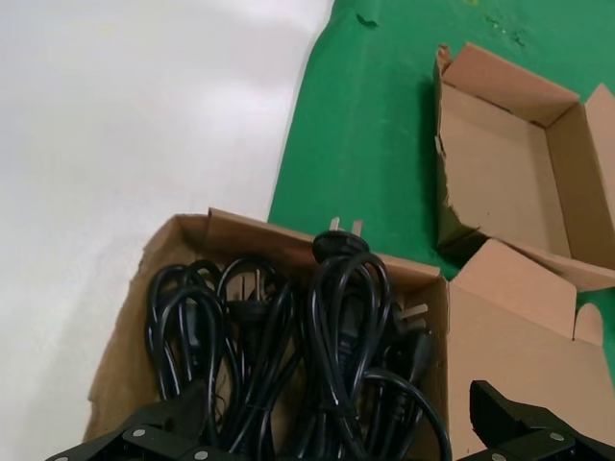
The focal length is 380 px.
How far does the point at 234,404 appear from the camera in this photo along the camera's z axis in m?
0.24

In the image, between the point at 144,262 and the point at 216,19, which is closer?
the point at 144,262

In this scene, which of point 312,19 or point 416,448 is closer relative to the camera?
point 416,448

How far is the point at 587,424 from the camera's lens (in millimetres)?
322

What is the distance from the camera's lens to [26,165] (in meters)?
0.27

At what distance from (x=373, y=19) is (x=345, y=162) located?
0.20 metres

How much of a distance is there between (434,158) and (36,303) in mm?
381

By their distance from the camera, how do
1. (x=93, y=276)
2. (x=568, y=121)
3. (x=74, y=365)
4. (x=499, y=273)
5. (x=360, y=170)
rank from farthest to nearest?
1. (x=568, y=121)
2. (x=360, y=170)
3. (x=499, y=273)
4. (x=93, y=276)
5. (x=74, y=365)

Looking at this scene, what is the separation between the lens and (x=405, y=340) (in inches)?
10.38

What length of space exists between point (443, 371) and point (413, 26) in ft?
1.48

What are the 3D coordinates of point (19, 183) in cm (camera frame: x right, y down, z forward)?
(-20.8, -3.5, 26.7)

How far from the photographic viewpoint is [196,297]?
241 mm

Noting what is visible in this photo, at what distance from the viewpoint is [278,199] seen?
328 millimetres

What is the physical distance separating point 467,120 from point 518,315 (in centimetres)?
24.9

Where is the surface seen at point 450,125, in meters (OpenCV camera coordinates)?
(0.166, -0.127, 0.443)

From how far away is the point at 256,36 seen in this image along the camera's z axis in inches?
15.93

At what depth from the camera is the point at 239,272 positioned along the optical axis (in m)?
0.28

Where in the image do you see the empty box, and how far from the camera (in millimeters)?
(499, 174), 437 millimeters
